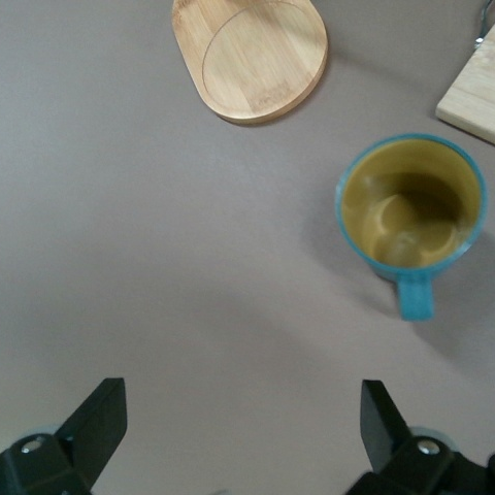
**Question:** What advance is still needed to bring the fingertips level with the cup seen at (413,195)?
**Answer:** 158 millimeters

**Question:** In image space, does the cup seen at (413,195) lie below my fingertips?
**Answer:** no

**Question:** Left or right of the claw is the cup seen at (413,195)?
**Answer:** right

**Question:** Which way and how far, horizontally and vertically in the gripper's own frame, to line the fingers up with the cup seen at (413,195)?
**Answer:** 123 millimeters right, 93 millimeters up

